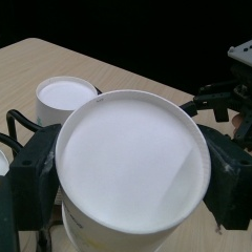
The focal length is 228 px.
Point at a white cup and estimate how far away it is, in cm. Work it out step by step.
Position in the image: (129, 169)
Edges: (58, 170), (210, 170)
Span in pixels = 210 - 58 = 152 px
Real span ~ 5.2 cm
Distance from the camera = focal length * real span / span in pixels = 228 * 5.2 / 152 = 7.8 cm
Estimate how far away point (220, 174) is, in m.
0.08
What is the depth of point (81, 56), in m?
0.58
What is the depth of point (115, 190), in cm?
7.7
